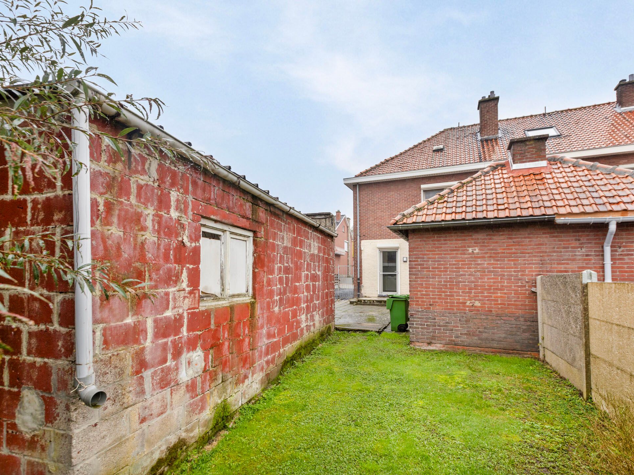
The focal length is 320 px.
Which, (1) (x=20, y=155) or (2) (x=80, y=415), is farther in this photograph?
(2) (x=80, y=415)

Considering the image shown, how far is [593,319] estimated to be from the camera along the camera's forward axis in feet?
13.7

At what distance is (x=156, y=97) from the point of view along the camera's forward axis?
81.9 inches

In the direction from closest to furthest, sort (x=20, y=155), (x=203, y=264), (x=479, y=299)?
1. (x=20, y=155)
2. (x=203, y=264)
3. (x=479, y=299)

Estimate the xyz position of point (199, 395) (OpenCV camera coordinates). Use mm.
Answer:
(-1240, 1679, 3384)

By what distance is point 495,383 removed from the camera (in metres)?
5.14

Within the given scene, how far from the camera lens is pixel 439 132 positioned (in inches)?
741

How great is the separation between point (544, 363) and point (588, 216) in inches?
120

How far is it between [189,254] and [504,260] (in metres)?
6.55

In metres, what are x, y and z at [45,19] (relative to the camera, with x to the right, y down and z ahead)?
(-1.73, -1.39, 2.05)

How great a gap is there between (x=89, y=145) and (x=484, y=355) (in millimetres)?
7542

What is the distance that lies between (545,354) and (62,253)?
776 cm

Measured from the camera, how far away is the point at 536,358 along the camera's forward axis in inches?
257

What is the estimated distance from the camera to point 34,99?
64.0 inches

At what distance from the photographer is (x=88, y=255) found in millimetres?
2210

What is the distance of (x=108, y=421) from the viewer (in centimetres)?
237

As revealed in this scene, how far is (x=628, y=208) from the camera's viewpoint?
20.5ft

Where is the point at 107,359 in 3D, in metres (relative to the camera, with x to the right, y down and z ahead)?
(-1.55, 0.90, 2.37)

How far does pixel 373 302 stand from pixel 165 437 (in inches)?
532

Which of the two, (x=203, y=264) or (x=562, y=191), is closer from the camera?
(x=203, y=264)

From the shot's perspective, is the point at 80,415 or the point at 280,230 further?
the point at 280,230

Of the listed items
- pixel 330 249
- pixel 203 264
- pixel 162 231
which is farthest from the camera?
pixel 330 249

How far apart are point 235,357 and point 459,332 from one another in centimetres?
532
